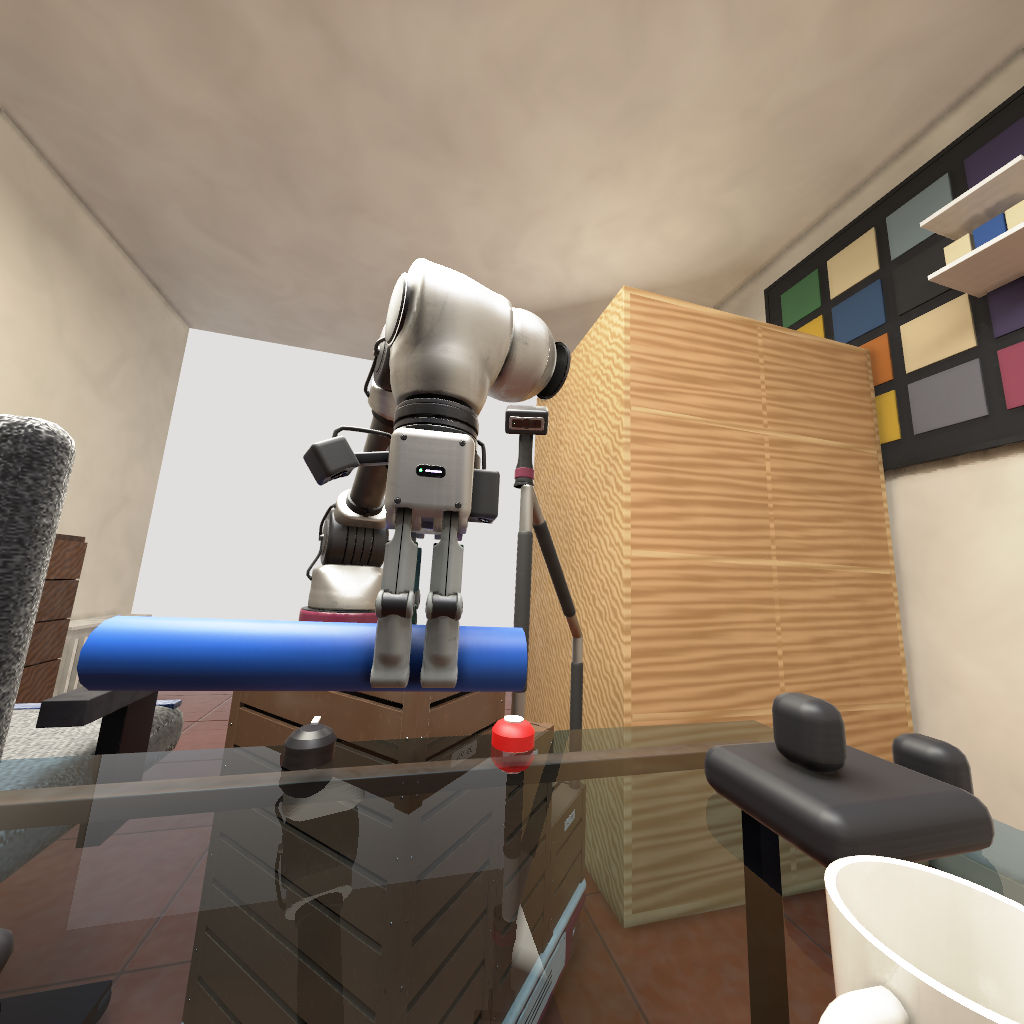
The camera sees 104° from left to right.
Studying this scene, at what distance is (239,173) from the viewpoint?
207.0 centimetres

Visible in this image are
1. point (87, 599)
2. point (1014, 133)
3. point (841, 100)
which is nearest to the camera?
point (1014, 133)

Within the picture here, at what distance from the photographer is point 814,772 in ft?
1.307

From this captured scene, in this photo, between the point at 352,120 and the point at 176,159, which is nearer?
the point at 352,120

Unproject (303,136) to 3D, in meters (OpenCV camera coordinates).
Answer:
(-0.988, -1.779, 1.878)

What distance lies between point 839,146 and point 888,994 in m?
2.835

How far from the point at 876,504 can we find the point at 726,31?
1906 mm

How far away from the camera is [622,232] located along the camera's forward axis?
2.307 metres

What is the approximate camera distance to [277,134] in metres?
1.875

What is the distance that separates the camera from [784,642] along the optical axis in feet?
4.756

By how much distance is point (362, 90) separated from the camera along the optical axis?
1688 mm

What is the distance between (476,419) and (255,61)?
2.417 metres

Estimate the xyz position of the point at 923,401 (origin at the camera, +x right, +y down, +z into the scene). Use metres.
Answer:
(1.672, -0.449, 1.611)

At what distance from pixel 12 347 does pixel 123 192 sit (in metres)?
1.040

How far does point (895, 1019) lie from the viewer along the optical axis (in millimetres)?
139

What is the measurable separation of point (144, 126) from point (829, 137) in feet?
10.368

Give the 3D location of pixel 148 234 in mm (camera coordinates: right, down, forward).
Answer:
(-2276, -1738, 2483)

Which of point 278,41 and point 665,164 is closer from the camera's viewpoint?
point 278,41

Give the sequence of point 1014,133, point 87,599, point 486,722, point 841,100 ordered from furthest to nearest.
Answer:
point 87,599
point 841,100
point 1014,133
point 486,722

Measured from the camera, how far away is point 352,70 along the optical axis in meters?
1.623

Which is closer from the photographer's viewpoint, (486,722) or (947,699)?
(486,722)

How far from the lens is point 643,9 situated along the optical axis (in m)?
1.411

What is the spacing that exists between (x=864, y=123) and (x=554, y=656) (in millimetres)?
2704
